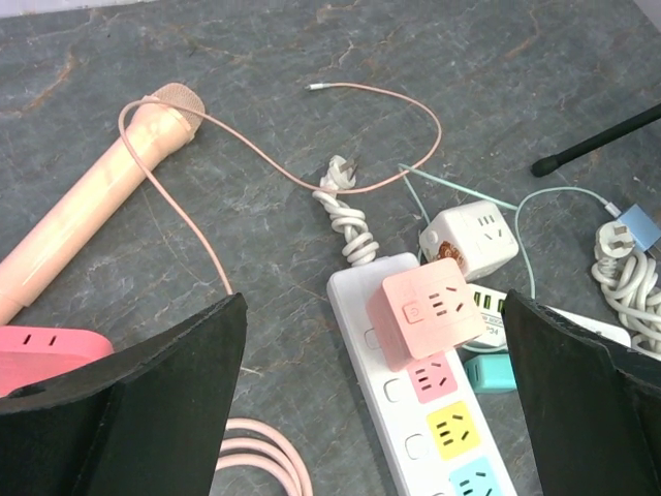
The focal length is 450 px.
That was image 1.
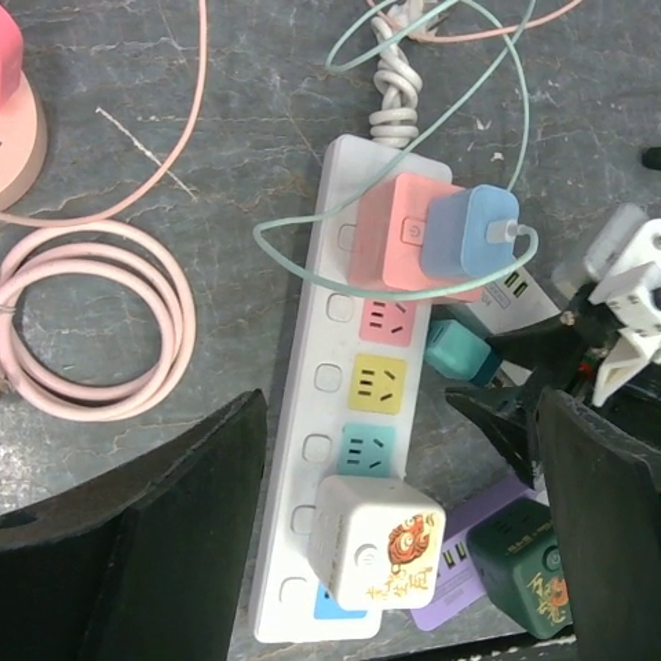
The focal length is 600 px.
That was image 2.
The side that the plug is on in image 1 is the right.
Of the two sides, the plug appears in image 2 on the right.
